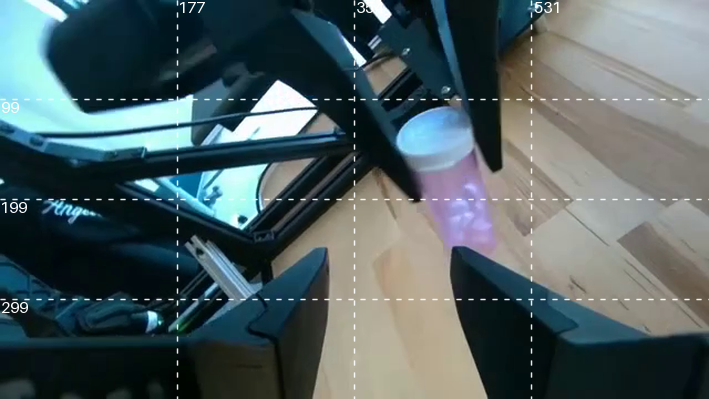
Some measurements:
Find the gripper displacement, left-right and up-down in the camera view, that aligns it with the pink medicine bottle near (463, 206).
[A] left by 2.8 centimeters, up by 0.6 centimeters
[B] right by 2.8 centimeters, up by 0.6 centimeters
[B]
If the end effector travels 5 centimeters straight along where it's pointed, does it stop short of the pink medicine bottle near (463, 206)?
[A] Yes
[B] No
[B]
